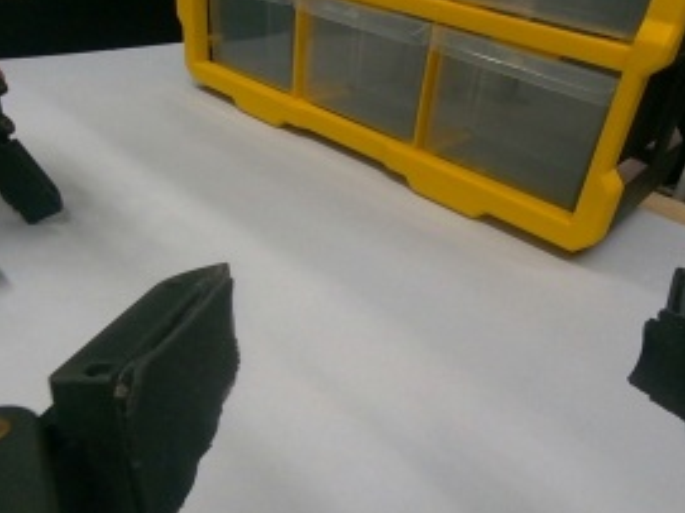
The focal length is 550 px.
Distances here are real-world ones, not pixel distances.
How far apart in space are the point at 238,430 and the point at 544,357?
0.137 meters

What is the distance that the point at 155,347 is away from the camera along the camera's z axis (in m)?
0.073

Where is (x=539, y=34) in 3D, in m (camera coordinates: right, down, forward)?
(0.105, -0.118, 0.285)

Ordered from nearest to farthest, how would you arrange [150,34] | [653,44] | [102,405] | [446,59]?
1. [102,405]
2. [653,44]
3. [446,59]
4. [150,34]

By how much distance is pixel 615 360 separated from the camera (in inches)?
9.62

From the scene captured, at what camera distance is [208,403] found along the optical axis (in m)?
0.086

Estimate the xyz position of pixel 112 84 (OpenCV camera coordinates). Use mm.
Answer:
(-202, -152, 507)

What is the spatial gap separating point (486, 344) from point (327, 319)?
7.5 centimetres

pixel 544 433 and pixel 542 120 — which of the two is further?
pixel 542 120

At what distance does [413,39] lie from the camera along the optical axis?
1.107 feet

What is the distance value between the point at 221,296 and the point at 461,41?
276 mm

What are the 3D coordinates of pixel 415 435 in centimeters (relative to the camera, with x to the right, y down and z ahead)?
(2.8, 6.7, 20.4)

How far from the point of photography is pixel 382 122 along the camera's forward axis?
0.393 m

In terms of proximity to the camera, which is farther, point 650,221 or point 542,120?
point 650,221

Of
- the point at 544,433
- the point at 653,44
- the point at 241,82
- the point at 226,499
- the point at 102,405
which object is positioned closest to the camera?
the point at 102,405

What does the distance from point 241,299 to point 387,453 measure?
0.353ft

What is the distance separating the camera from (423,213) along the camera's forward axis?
350mm

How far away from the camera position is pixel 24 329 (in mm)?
240

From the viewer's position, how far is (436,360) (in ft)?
0.781

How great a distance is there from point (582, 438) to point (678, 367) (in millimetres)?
138

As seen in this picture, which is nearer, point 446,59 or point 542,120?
point 542,120

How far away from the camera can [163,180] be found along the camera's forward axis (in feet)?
1.189

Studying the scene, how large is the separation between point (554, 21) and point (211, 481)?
0.271m
